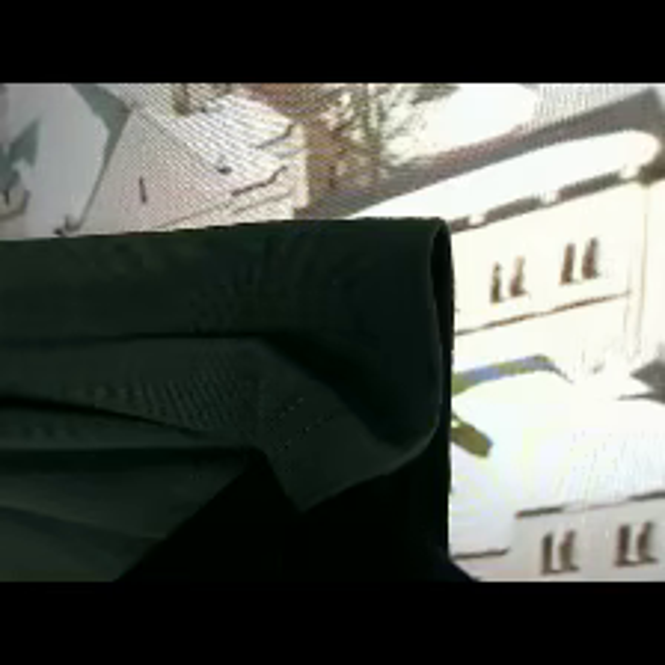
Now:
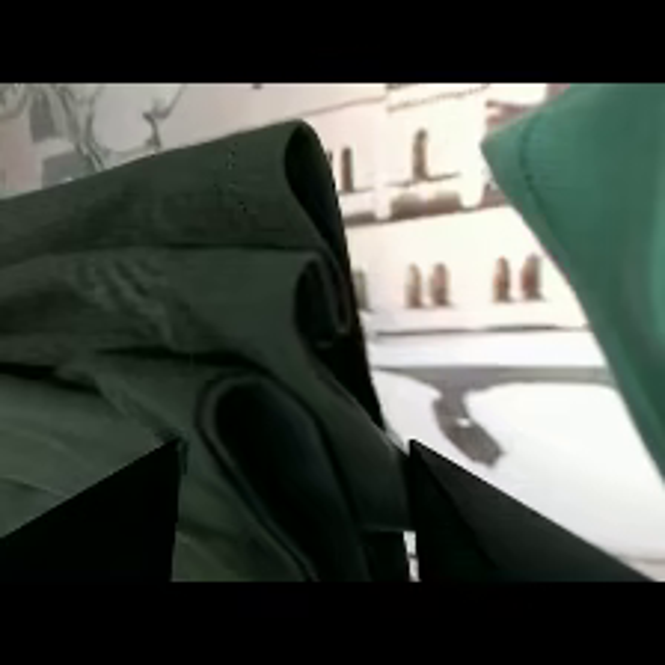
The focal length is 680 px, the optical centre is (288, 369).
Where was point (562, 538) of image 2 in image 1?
on the gripper
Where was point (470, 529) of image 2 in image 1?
on the gripper
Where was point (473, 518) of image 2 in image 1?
on the gripper
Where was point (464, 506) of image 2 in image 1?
on the gripper
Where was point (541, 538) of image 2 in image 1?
on the gripper
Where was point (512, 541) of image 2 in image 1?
on the gripper
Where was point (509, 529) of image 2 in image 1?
on the gripper
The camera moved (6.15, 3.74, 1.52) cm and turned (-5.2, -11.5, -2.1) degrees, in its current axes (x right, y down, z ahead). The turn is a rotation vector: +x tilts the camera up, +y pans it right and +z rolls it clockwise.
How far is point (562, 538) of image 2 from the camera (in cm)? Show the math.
Match in image 1: it moves with the camera, so can't triangulate
Depth ≈ 13.9 cm
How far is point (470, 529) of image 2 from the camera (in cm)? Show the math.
Match in image 1: it moves with the camera, so can't triangulate
Depth ≈ 15.1 cm
